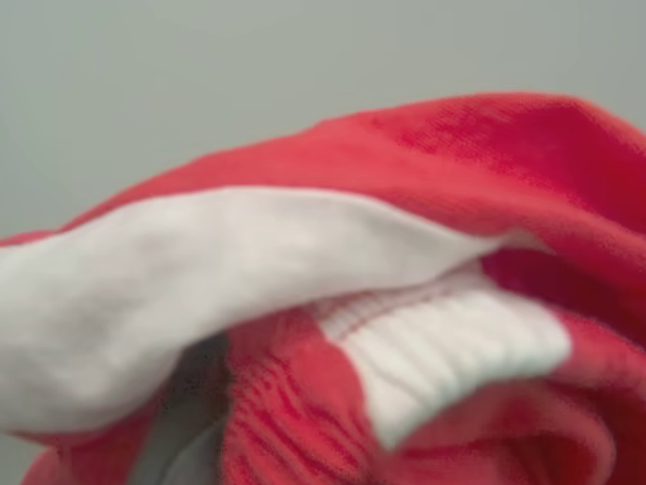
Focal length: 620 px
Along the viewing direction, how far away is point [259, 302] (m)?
0.079 m
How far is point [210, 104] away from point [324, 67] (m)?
0.146 m
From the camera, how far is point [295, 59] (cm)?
70.3 cm
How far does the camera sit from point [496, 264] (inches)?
3.4 in
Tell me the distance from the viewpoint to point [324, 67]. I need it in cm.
70.1 cm
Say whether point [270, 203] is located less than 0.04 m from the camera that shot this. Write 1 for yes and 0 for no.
0
